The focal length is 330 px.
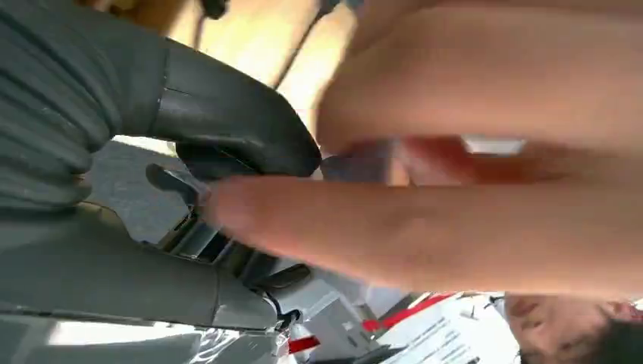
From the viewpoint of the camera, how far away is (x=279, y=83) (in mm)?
453

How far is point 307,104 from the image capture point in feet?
1.636

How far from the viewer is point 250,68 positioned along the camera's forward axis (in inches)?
16.21
